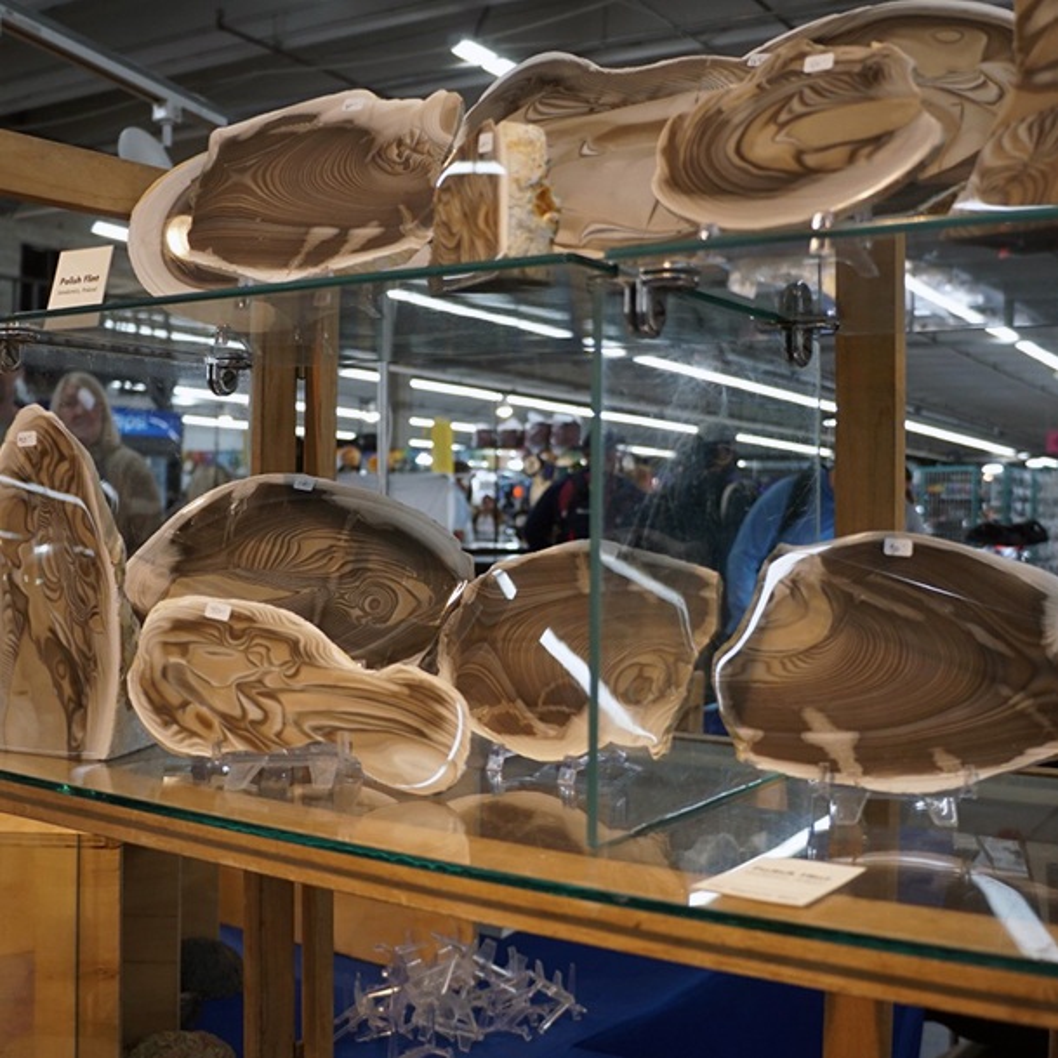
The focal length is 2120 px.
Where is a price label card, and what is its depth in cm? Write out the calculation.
Pixel: (782, 881)
Opposite edges: (695, 886), (862, 872)
Size in the image = √((862 - 695)² + (886 - 872)²) = 168 px
Physical size ≈ 8.5 cm
Depth = focal length · physical size / size in the image = 2120 · 8.5 / 168 = 107.3 cm
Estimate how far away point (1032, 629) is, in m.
1.160
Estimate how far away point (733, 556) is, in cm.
124.0
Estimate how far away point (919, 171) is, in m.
1.086
